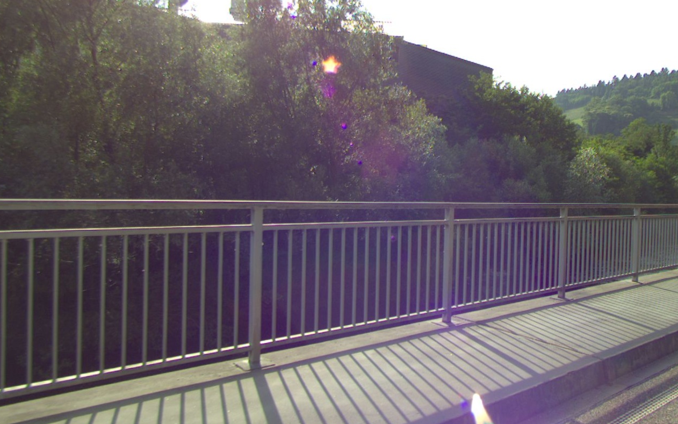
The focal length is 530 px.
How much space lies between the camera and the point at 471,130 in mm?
43832

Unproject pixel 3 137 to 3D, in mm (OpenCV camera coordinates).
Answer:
(-10174, -2208, 16928)

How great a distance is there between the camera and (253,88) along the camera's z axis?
73.5 feet

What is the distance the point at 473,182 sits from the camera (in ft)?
119

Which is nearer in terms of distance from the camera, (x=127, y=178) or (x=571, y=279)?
(x=571, y=279)

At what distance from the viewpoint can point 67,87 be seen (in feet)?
63.4

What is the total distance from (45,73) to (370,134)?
13.3m

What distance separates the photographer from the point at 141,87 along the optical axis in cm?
1667

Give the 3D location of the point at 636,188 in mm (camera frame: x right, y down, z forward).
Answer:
(35856, -2638, 61826)

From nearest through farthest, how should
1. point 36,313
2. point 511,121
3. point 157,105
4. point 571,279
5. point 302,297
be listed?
1. point 571,279
2. point 157,105
3. point 36,313
4. point 302,297
5. point 511,121

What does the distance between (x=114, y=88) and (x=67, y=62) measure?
1501 mm

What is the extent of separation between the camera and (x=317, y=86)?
24806 millimetres

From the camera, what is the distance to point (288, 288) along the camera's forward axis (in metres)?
29.0

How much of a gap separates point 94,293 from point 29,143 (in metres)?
9.26

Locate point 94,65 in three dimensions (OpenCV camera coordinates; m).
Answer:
(-7.15, -4.16, 16.11)

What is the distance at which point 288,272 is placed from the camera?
83.7 feet

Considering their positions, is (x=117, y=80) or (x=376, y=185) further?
(x=376, y=185)

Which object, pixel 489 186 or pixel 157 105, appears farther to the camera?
pixel 489 186

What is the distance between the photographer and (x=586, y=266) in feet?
23.5

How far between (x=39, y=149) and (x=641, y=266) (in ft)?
49.0

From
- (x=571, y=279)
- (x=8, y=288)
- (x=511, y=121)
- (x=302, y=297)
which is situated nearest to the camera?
(x=571, y=279)

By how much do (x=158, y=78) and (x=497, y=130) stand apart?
3791cm

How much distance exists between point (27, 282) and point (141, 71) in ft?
27.2
